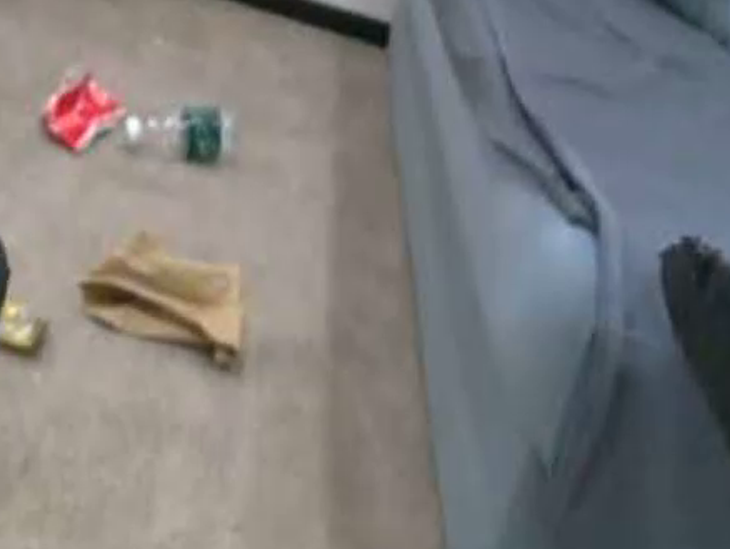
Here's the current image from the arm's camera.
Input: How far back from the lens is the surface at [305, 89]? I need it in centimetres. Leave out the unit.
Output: 166.5
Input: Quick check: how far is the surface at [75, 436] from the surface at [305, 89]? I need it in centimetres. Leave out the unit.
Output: 100.0
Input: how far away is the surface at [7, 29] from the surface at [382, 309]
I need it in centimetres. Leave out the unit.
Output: 85.6
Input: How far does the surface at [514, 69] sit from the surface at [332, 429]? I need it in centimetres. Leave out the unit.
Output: 34.7
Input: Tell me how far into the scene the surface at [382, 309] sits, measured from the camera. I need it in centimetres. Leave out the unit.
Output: 111.9
